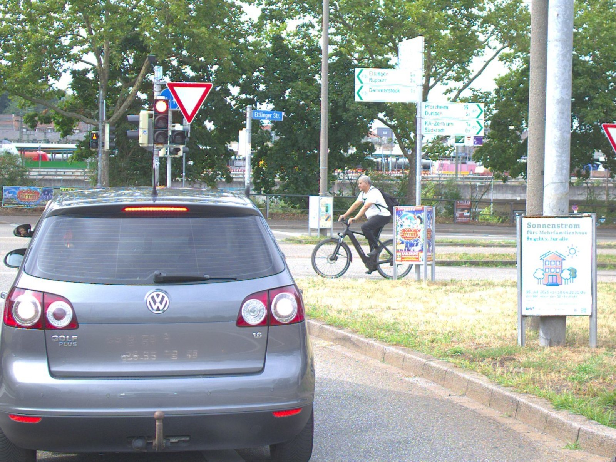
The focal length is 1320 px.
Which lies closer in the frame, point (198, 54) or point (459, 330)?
point (459, 330)

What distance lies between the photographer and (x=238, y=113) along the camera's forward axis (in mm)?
47884

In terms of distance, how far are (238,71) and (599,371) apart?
121ft

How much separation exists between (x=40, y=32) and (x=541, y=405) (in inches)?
1508

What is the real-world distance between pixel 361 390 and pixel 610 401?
7.45 feet

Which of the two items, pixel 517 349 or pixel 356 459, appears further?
pixel 517 349

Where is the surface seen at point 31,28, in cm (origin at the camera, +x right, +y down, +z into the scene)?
(-959, -698, 4569)

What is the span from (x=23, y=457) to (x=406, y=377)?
4.90m

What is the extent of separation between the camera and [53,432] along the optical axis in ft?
21.6

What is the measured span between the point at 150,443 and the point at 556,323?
5761 mm

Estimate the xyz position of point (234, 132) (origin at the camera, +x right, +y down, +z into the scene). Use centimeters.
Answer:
(-282, -376, 5050)

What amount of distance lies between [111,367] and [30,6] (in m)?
40.5

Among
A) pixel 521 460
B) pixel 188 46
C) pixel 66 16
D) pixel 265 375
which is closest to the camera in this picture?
pixel 265 375

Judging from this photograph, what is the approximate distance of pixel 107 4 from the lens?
143ft

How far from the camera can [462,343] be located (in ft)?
39.2

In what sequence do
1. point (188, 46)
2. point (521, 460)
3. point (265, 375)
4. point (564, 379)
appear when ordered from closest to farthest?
point (265, 375)
point (521, 460)
point (564, 379)
point (188, 46)

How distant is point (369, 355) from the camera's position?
12.5m

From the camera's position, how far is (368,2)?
45094mm

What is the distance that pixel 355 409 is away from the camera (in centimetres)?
937

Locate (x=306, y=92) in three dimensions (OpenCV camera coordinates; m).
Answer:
(-0.06, -4.84, 46.52)

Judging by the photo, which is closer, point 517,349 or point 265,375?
point 265,375

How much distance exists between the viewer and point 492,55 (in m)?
47.3

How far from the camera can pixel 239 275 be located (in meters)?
8.11
